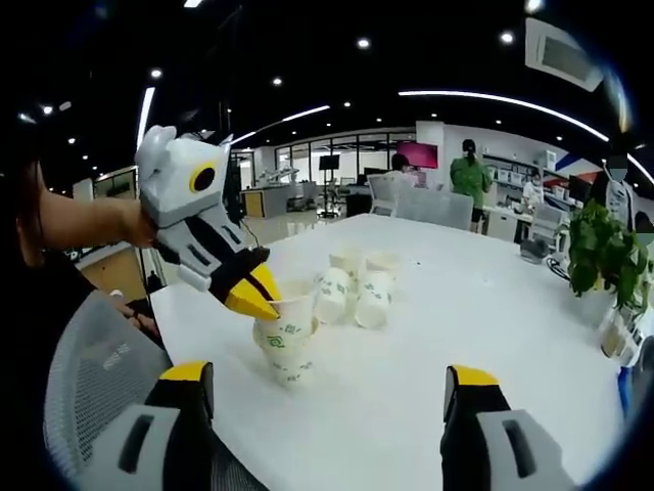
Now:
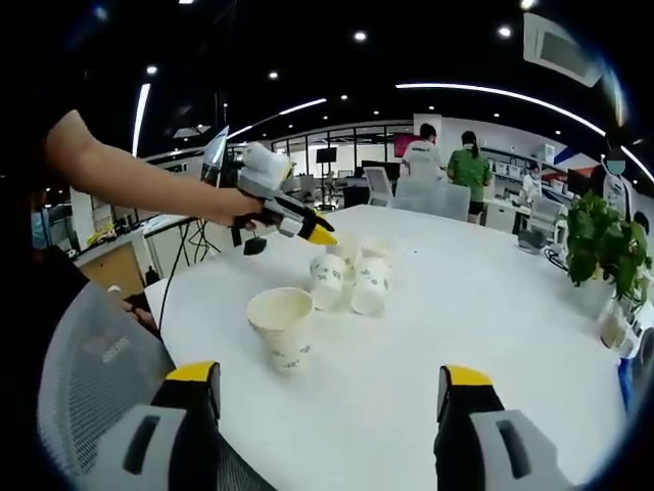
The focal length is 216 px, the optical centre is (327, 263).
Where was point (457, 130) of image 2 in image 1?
[459, 137]
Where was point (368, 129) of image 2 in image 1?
[371, 136]
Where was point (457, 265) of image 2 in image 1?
[459, 277]
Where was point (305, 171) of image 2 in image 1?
[307, 178]
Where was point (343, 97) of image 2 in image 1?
[346, 104]
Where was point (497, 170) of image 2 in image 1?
[498, 177]
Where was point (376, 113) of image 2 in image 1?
[379, 120]
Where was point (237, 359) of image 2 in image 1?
[239, 371]
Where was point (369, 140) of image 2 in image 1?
[372, 147]
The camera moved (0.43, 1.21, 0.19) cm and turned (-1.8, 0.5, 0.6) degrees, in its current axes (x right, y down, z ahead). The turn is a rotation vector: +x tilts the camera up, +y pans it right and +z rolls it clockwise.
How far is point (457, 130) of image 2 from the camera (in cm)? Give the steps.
Same point in image 1: (459, 137)
Lens distortion: too large to triangulate
Depth by eye ~ 368.2 cm
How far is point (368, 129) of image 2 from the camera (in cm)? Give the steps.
Same point in image 1: (371, 136)
Lens distortion: too large to triangulate
Depth by eye ~ 500.6 cm
